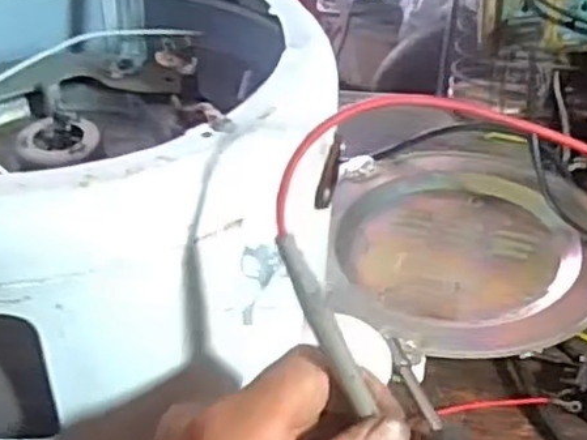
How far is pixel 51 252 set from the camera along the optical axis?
269mm

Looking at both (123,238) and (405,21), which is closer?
(123,238)

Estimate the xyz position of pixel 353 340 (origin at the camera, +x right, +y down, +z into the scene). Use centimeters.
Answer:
(3.3, 6.6, 44.2)

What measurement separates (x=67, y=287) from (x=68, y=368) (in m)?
0.040

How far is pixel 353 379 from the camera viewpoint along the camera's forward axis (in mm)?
278

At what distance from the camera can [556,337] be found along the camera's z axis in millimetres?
467

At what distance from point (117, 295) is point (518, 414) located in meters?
0.260

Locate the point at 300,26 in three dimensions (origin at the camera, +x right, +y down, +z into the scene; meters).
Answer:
(0.003, -0.086, 0.362)

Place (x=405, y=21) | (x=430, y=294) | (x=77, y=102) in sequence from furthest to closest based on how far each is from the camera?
(x=405, y=21)
(x=430, y=294)
(x=77, y=102)

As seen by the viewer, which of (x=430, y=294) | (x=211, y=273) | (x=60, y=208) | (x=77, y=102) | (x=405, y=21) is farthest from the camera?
(x=405, y=21)

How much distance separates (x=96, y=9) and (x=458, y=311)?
288 mm

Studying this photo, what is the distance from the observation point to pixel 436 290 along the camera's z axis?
20.47 inches

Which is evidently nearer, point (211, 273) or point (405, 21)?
point (211, 273)

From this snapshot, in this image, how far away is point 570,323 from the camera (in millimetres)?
475

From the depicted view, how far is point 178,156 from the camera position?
28.3 centimetres

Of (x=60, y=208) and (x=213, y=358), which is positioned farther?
(x=213, y=358)

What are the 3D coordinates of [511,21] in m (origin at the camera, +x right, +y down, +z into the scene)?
(0.162, -0.147, 0.599)

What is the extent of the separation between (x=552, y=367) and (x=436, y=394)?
73mm

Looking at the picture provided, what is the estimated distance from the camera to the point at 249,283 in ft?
1.057

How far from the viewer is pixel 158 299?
0.297 m

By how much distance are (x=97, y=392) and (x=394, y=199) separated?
330 millimetres

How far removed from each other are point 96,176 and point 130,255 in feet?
0.099

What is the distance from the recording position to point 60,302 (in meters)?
0.280
